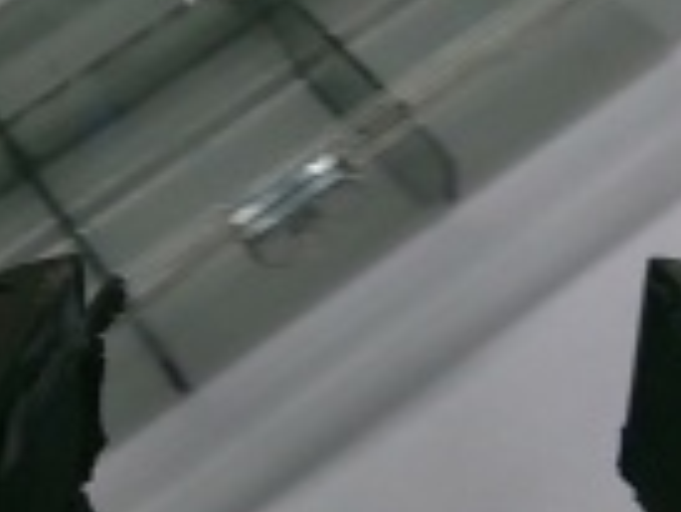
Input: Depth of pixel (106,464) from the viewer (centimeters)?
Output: 19.5 cm.
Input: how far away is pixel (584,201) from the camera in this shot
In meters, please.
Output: 0.208 m.
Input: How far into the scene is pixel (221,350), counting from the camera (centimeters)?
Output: 19.4 cm.
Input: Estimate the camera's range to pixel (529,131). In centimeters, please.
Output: 20.5 cm.
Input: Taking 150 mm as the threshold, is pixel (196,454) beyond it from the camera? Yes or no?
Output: Yes.
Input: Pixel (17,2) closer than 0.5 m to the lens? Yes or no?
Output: Yes.
